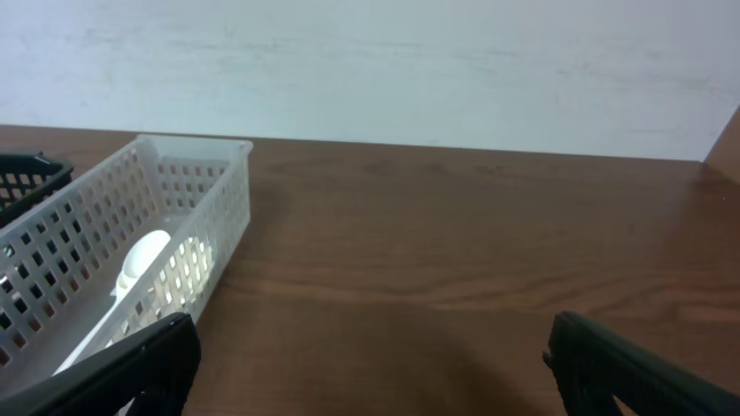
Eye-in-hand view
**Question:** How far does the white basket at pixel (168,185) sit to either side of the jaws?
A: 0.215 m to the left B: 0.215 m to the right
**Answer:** A

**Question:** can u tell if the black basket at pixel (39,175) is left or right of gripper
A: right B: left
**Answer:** B

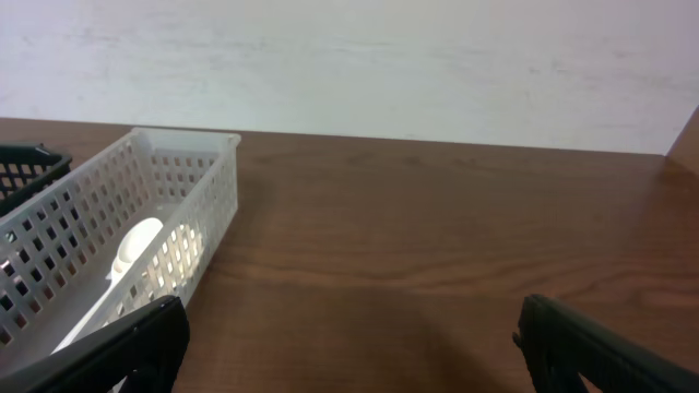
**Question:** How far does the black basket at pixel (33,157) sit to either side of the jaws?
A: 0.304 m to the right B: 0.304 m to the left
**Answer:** B

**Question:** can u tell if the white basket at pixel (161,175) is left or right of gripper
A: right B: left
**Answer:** B

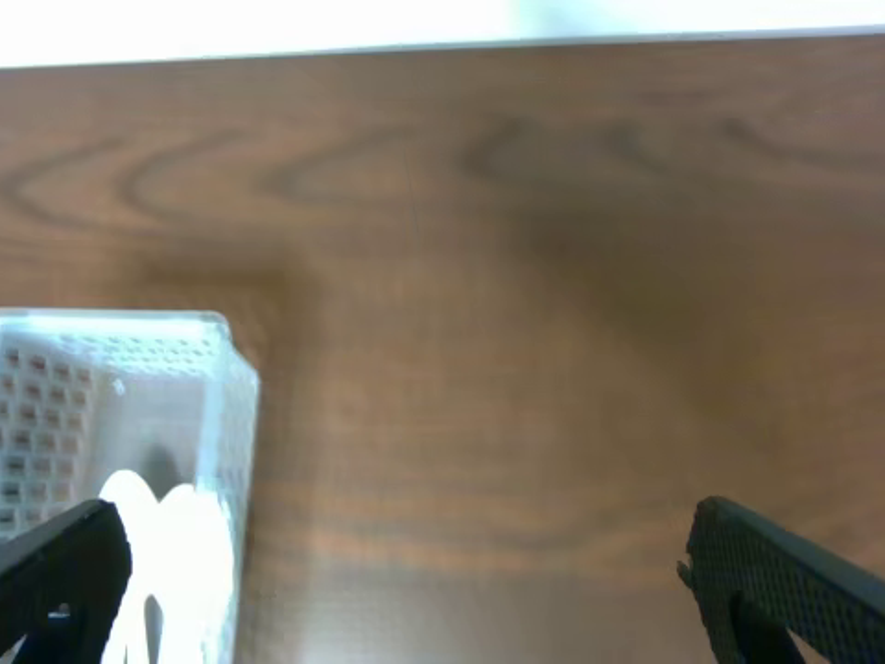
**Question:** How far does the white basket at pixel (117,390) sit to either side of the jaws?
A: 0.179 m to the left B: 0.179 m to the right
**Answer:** A

